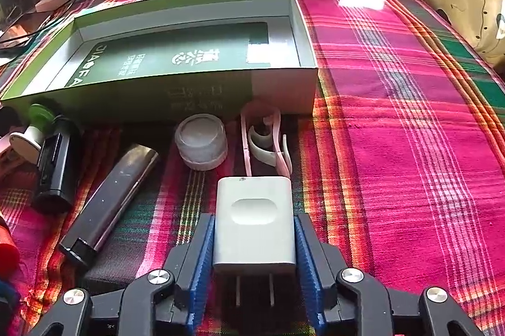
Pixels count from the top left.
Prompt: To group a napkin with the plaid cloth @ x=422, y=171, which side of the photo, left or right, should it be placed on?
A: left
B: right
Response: B

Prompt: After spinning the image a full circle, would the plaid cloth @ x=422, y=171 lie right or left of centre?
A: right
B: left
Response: A

